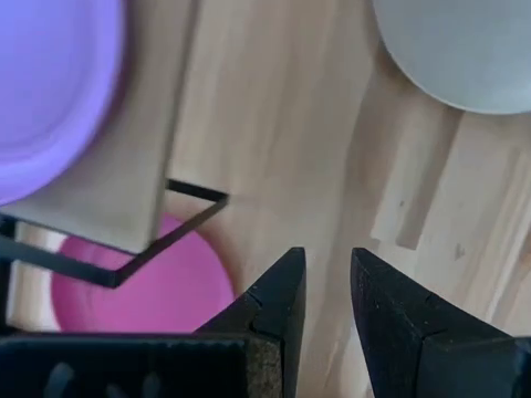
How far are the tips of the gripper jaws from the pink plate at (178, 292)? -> Distance is 30.2 cm.
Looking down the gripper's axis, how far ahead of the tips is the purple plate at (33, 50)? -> 11.3 cm ahead.
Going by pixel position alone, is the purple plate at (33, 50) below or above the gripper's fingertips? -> In the picture, the purple plate at (33, 50) is above the gripper's fingertips.
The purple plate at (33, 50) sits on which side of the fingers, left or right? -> Left for the purple plate at (33, 50).
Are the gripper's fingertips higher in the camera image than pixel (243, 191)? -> No.
